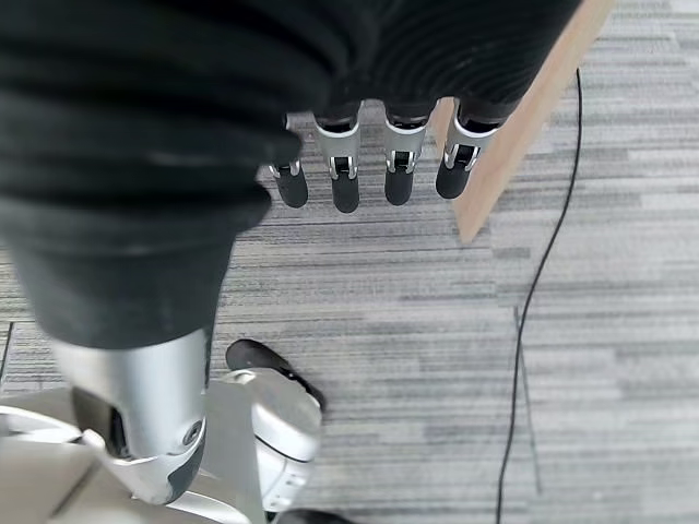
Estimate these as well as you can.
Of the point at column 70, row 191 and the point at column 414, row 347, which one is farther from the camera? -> The point at column 414, row 347.
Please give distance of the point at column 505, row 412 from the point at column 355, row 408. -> They're about 9.5 inches apart.
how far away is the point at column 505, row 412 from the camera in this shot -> The point at column 505, row 412 sits about 22.2 inches away.
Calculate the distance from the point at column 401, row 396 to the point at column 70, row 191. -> I get 23.5 inches.
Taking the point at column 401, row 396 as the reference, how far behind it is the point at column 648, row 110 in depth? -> Estimated 3.8 inches.
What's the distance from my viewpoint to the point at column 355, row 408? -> The camera is 22.9 inches from the point at column 355, row 408.
